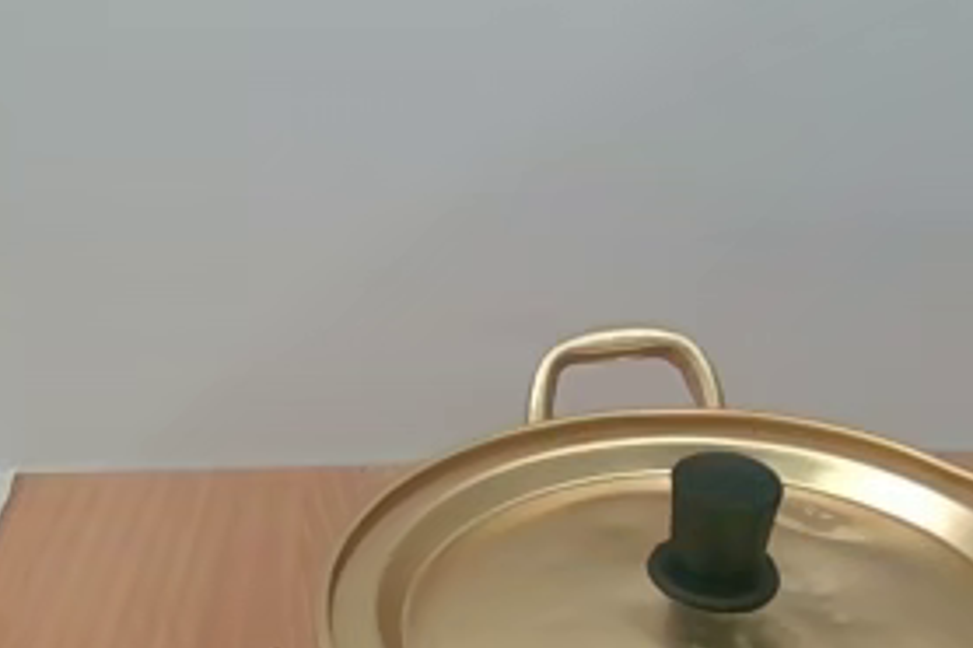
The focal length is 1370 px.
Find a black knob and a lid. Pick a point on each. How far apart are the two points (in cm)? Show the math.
Black knob: pixel (719, 565), depth ≈ 27.6 cm
Lid: pixel (663, 639), depth ≈ 26.8 cm
Gap in the image plane ≈ 1.9 cm
Depth gap = 27.6 − 26.8 = 0.8 cm
Total distance = √(gap in the image plane² + depth gap²) = √(1.9² + 0.8²) = 2.1 cm
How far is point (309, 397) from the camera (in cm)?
47.9
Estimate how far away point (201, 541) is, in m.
0.45
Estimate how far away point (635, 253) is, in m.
0.46
